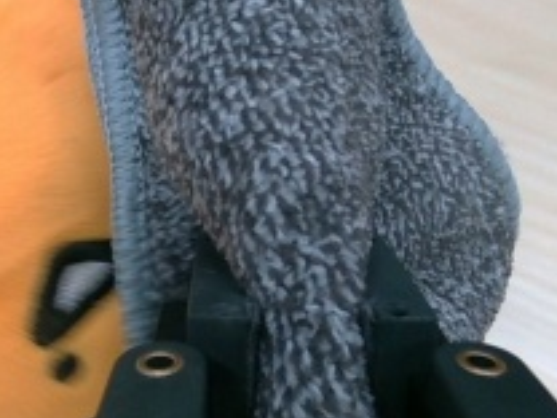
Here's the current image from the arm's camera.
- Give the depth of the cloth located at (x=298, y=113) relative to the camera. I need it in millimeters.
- About 85 mm
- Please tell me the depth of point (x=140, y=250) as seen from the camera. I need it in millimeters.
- About 90 mm
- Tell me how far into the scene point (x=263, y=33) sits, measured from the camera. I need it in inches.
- About 3.5 in
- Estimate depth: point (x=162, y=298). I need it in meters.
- About 0.089 m
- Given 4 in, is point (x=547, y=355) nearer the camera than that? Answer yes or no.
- No
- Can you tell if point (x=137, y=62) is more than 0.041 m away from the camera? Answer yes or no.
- Yes
